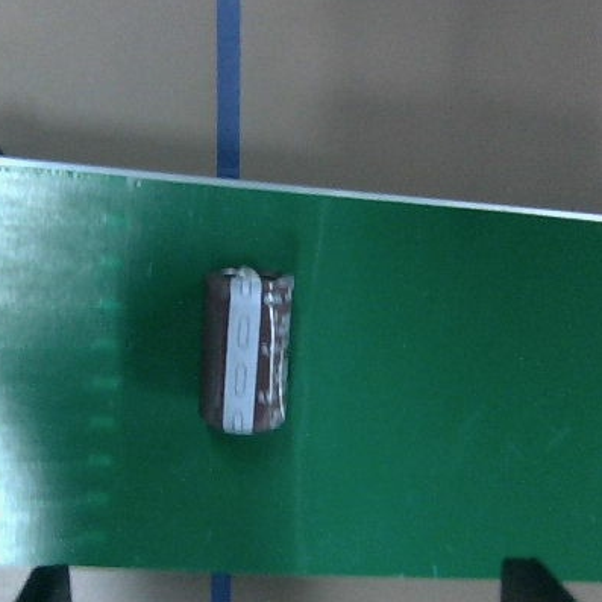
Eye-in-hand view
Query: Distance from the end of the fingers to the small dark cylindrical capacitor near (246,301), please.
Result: 9 centimetres.
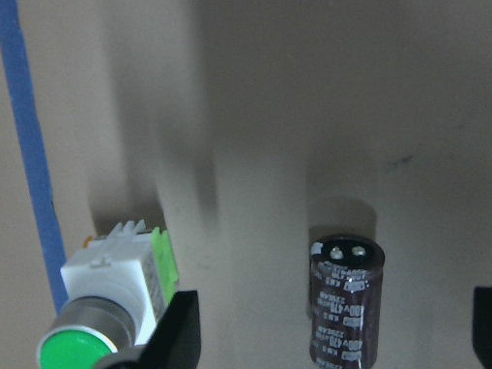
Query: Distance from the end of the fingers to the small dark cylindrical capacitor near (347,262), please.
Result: 2 centimetres.
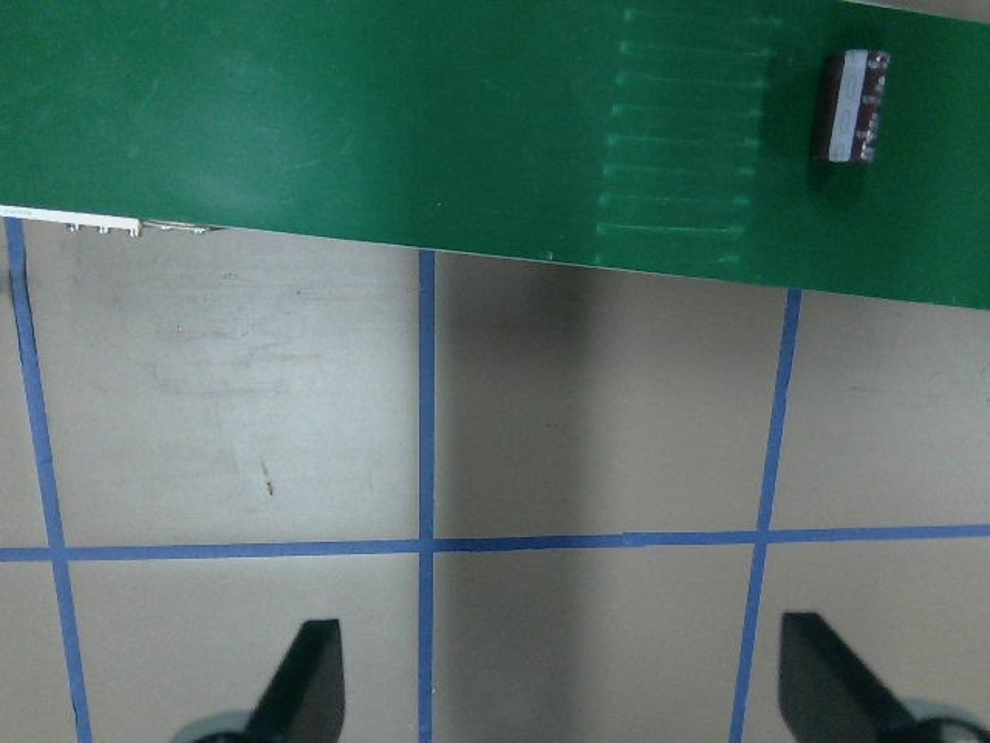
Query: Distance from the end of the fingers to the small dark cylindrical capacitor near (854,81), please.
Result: 33 centimetres.
